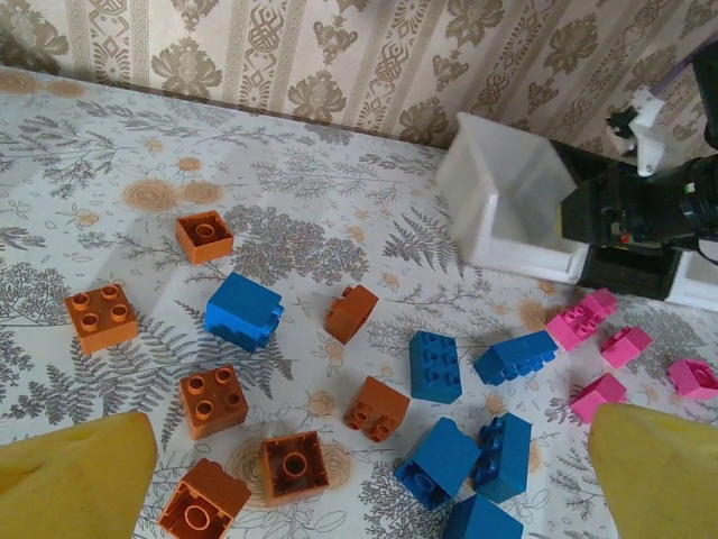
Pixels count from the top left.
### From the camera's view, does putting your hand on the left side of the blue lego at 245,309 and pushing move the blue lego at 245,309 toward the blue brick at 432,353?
Yes

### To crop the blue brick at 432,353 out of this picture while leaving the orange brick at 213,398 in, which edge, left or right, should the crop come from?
Right

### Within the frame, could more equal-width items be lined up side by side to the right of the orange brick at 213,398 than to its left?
Yes

